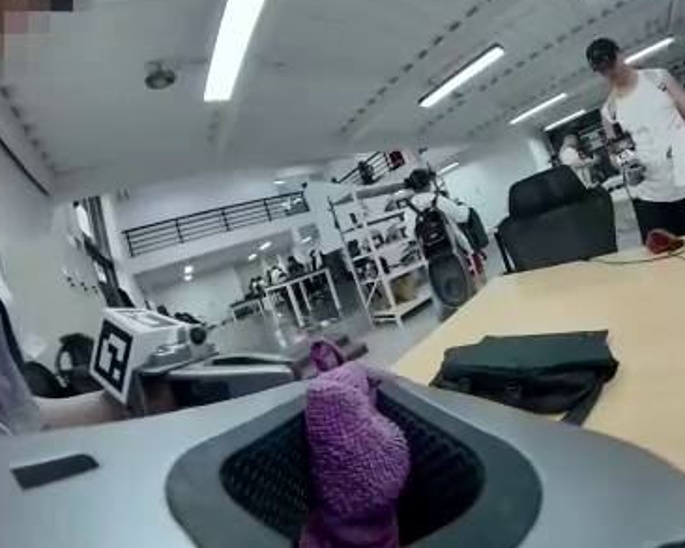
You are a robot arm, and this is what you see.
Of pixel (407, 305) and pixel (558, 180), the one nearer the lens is pixel (558, 180).
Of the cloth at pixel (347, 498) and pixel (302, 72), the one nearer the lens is the cloth at pixel (347, 498).
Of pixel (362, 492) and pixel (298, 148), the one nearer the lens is pixel (362, 492).
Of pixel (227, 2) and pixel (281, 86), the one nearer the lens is pixel (227, 2).
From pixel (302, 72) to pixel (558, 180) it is 2.43m.
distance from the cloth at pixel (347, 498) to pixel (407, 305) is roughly 3.72m
